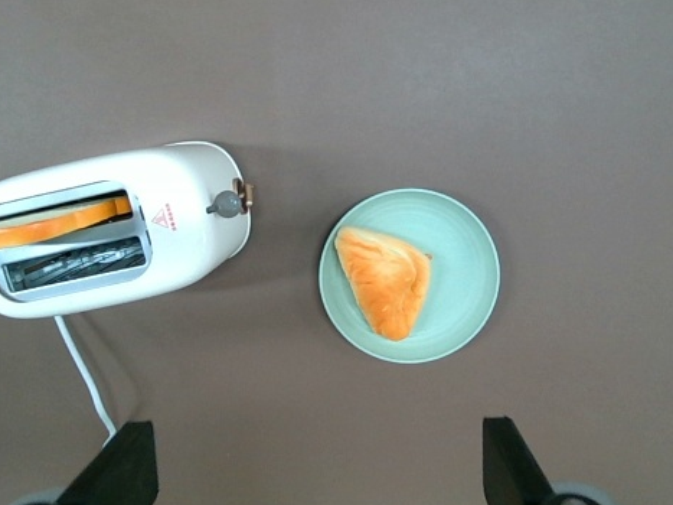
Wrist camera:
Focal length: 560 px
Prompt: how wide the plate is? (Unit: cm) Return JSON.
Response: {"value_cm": 20.4}

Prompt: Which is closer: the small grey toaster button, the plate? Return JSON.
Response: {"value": "small grey toaster button"}

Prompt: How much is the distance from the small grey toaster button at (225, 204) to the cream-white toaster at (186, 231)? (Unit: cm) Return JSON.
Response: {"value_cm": 4.1}

